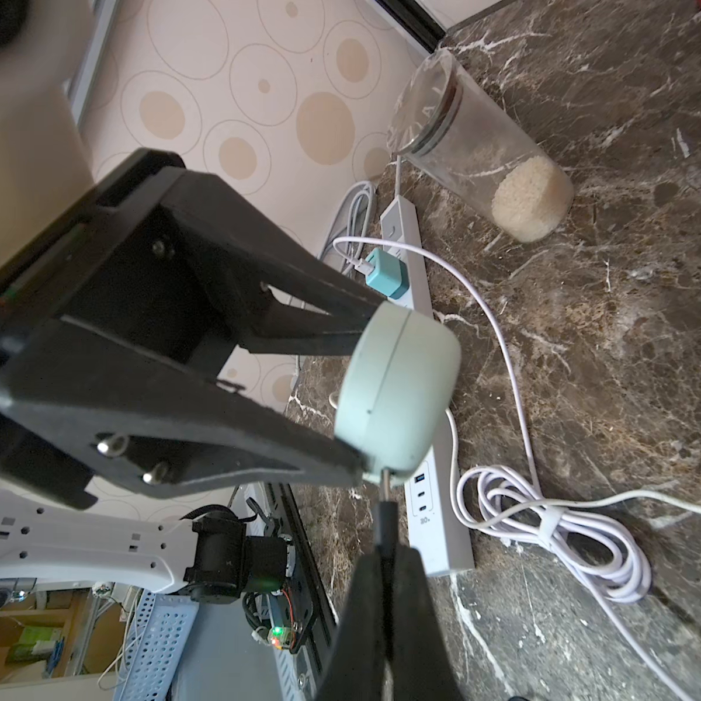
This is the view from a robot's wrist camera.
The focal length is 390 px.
> In this image, is the green case narrower than 2 inches?
(A) Yes (B) No
(A)
> please estimate depth for the green case
(A) 3.7 inches (B) 7.2 inches
(A)
